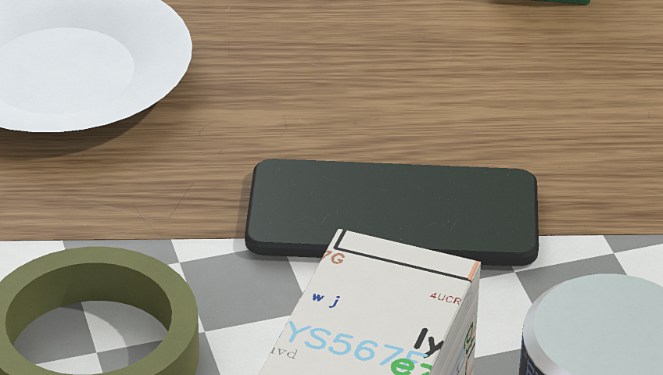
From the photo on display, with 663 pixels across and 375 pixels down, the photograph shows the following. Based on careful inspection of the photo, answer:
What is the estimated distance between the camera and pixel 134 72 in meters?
1.17

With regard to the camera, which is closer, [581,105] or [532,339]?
[532,339]

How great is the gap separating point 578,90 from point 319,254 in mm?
198

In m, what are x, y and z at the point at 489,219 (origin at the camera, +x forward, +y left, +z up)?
(1.070, -0.078, -0.016)

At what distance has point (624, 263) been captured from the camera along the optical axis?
1.06 metres

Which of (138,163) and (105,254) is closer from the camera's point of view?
(105,254)

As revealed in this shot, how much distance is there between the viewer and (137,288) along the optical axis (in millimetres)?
1023

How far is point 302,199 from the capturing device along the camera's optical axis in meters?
1.08

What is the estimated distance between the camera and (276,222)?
1.07 meters

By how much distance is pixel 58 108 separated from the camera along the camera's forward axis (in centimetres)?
114.6

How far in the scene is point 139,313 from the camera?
1.03 meters

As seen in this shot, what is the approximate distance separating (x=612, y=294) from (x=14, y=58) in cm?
43.3

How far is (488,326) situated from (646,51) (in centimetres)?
24.6

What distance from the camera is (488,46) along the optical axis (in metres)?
1.20

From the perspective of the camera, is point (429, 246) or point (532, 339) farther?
point (429, 246)

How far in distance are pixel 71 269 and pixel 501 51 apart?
0.30m

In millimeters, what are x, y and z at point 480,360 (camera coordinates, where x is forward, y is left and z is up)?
(1005, -69, -80)
